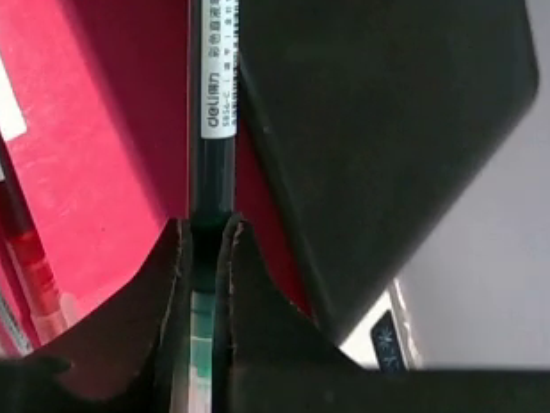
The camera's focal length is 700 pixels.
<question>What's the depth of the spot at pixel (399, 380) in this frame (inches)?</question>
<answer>Around 1.4 inches.</answer>
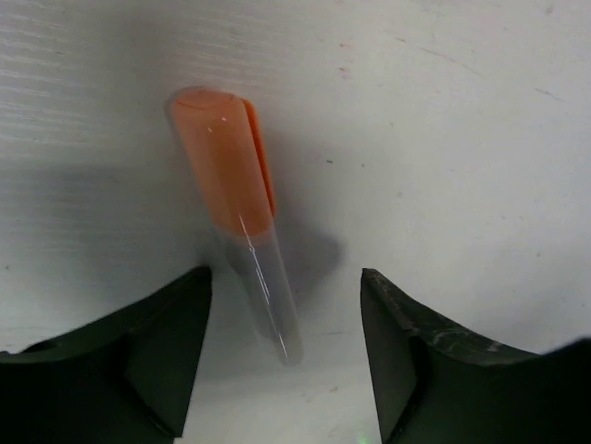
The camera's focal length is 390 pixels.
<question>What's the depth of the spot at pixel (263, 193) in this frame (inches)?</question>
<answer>Around 4.7 inches.</answer>
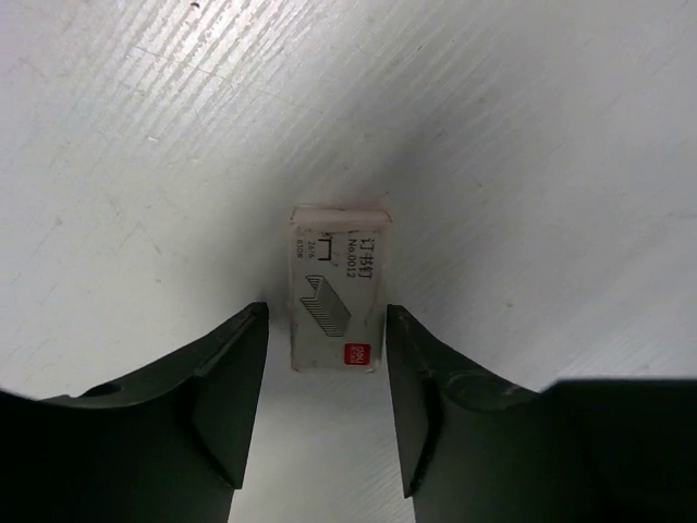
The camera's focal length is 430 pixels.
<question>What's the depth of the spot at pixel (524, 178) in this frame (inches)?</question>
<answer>Around 5.3 inches.</answer>
